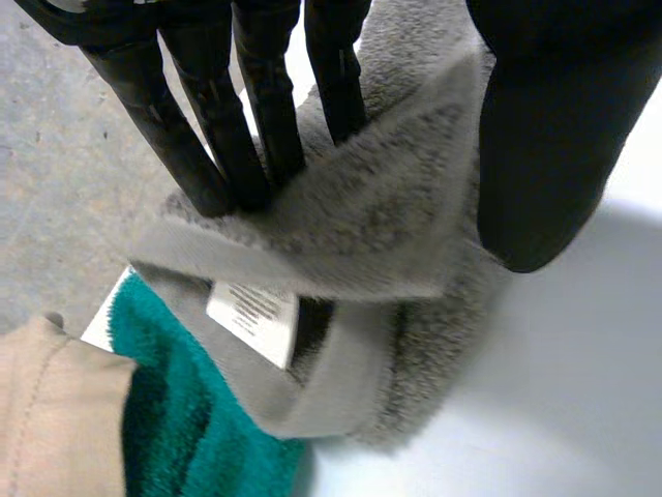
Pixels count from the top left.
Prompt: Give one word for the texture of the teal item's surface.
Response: Fuzzy

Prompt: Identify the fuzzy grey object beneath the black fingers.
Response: It is a grey towel.

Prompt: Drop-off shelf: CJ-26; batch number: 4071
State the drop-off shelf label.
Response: Shelf CJ-26

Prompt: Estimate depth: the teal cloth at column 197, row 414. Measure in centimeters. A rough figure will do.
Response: 16 cm

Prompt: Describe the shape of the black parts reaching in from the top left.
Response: Long, thin and finger-like

